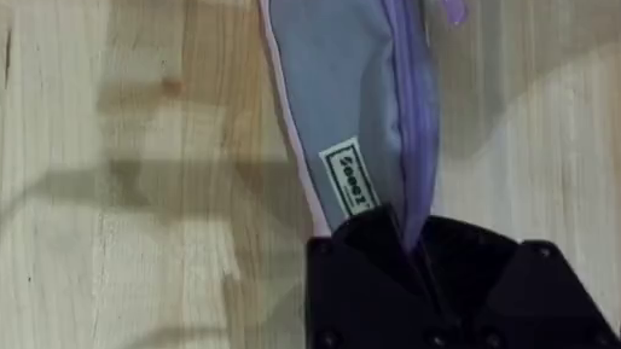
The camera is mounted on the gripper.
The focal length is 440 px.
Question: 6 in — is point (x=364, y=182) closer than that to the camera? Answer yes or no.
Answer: No

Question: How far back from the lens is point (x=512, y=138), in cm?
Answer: ~29.8 cm

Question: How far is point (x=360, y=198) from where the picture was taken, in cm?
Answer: ~19.8 cm

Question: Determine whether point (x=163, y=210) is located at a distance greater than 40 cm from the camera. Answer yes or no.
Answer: No

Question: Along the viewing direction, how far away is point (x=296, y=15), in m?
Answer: ~0.230 m

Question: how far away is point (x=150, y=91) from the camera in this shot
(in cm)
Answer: ~25.2 cm

